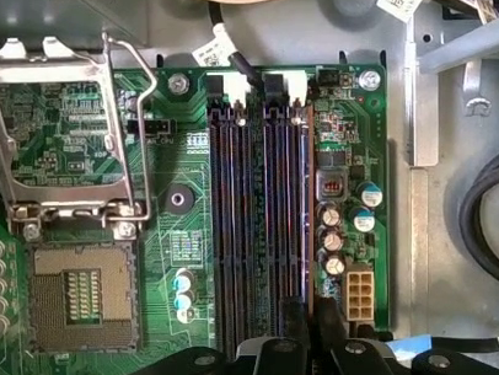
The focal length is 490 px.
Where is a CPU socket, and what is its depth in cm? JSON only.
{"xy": [84, 294], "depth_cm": 18.5}
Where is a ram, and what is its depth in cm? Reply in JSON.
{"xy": [311, 218], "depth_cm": 17.7}
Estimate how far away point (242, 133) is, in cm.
17.8
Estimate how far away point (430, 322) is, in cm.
20.5
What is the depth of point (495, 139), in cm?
20.1
